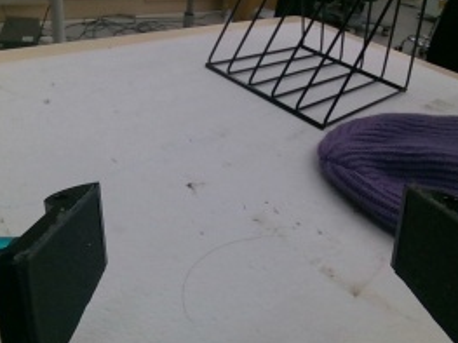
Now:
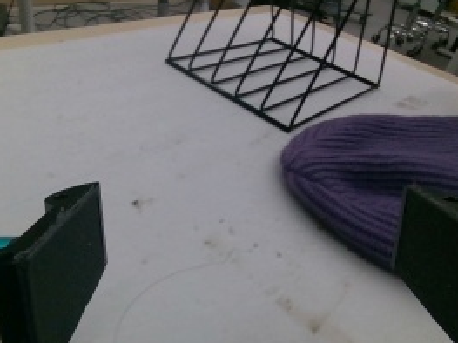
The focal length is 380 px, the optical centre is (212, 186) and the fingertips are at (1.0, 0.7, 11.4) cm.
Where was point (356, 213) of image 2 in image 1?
[390, 196]
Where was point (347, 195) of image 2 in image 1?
[381, 182]
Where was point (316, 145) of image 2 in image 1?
[350, 138]
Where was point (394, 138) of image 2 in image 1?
[423, 135]
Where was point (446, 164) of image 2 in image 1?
out of view
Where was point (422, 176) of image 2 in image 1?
[451, 167]
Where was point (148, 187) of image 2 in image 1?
[200, 172]
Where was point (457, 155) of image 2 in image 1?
out of view
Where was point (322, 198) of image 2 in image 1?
[358, 182]
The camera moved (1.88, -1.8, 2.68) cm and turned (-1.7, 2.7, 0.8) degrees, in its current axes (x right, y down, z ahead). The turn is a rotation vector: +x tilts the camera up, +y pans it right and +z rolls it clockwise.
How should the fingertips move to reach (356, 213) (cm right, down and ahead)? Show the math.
In image 1: (390, 196)
Lens distortion: small
With the camera's turn undone = (390, 196) rotated by (1.7, -2.7, -0.8) degrees = (369, 182)
Disparity in y = 182 − 213 = -31 px
Pixels from centre = 182 − 186 = -4 px
Depth = (focal length × move down − pixels from centre × move ahead) ÷ disparity = (380 × (-1.8) − (-4) × 2.68) ÷ (-31) = (-684 − (-10.72)) ÷ (-31) = -673.28 ÷ (-31) = 21.7 cm
Right of the camera = (x − centre x) × depth ÷ focal length = (356 − 212) × 21.7 ÷ 380 = 8.2 cm
Down from the camera = (y − centre y) × depth ÷ focal length = (213 − 186) × 21.7 ÷ 380 = 1.5 cm
Offset = (right, down, depth) − fingertips = (8.2, 1.5, 21.7) − (1.0, 0.7, 11.4) = (7.2, 0.8, 10.3) cm
Between the fingers? no
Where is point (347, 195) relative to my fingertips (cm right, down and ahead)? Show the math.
In image 1: (381, 182)
Lens distortion: small
With the camera's turn undone = (381, 182) rotated by (1.7, -2.7, -0.8) degrees = (360, 169)
Disparity in y = 169 − 195 = -26 px
Pixels from centre = 169 − 186 = -17 px
Depth = (focal length × move down − pixels from centre × move ahead) ÷ disparity = (380 × (-1.8) − (-17) × 2.68) ÷ (-26) = (-684 − (-45.56)) ÷ (-26) = -638.44 ÷ (-26) = 24.6 cm
Right of the camera = (x − centre x) × depth ÷ focal length = (347 − 212) × 24.6 ÷ 380 = 8.7 cm
Down from the camera = (y − centre y) × depth ÷ focal length = (195 − 186) × 24.6 ÷ 380 = 0.6 cm
Offset = (right, down, depth) − fingertips = (8.7, 0.6, 24.6) − (1.0, 0.7, 11.4) = (7.7, -0.1, 13.2) cm
Between the fingers? no
